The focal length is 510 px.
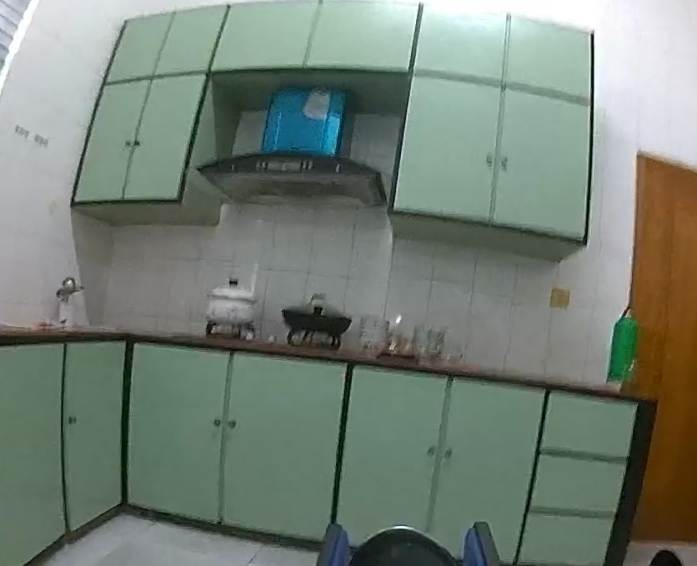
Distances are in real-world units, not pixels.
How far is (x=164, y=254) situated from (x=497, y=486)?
1975 millimetres

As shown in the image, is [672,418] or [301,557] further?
[672,418]

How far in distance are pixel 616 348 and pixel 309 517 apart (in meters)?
1.446

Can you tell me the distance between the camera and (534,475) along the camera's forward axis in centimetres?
169.7

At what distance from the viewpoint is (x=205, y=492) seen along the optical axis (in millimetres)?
1875

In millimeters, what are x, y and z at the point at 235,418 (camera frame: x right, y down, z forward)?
(-441, 503, 1888)

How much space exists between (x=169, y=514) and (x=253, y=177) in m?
1.461

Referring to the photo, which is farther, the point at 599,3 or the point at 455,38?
the point at 599,3

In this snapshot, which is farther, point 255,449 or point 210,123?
point 210,123

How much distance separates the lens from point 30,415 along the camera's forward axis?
134.9 cm

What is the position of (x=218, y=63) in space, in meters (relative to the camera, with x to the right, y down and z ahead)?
(-0.617, -1.051, 2.197)

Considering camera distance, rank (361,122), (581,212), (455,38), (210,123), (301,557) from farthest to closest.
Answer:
(361,122) → (210,123) → (455,38) → (581,212) → (301,557)

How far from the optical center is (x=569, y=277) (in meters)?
2.291

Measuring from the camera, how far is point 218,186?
235.2 cm

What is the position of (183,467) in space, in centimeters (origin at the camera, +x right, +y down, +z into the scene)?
(-68.3, 71.0, 189.9)

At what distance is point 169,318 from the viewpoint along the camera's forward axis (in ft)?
8.307

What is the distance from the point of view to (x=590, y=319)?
2.250 metres

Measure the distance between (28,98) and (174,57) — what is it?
0.724 metres

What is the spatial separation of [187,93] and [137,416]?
4.756ft

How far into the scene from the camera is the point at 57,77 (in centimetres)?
197.2

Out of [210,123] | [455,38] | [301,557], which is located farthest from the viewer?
[210,123]

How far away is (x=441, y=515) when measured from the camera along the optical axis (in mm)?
1729

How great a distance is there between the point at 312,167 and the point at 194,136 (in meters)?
0.598
